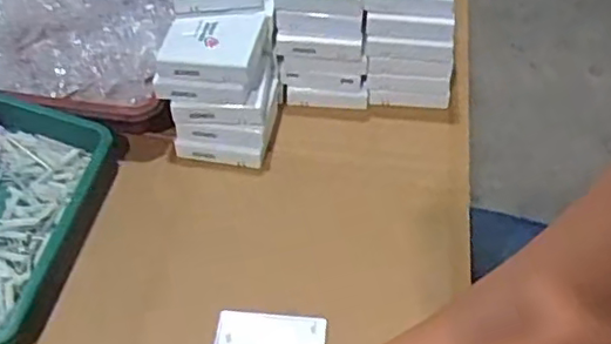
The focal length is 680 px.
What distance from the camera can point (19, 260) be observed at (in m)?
0.570

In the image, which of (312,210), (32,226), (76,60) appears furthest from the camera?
(76,60)

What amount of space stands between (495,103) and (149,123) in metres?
1.502

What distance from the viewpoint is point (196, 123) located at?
0.649 meters

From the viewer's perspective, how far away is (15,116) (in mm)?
637

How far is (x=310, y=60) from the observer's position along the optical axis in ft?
2.267

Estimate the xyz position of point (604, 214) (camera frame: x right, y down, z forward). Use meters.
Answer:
(0.181, 0.025, 0.409)

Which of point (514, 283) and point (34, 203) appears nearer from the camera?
point (514, 283)

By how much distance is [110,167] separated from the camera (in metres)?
0.645

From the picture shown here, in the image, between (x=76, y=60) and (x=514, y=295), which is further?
(x=76, y=60)

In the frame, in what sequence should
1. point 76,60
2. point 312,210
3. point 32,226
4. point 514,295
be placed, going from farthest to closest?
point 76,60
point 312,210
point 32,226
point 514,295

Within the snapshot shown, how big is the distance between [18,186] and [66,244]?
0.248ft

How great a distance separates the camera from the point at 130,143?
2.250 ft

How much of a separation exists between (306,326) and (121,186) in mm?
228

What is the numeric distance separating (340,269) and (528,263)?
23.5 cm

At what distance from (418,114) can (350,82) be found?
0.080m

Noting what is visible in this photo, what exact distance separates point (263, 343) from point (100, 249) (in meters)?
0.175

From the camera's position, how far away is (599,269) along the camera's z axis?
395 millimetres

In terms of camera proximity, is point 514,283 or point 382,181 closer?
point 514,283

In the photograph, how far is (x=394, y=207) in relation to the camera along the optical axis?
2.177 ft

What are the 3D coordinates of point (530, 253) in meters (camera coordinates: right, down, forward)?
(0.141, 0.050, 0.424)

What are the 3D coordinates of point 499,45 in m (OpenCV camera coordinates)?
(0.573, -0.374, 2.002)

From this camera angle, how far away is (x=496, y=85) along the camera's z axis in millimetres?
1997
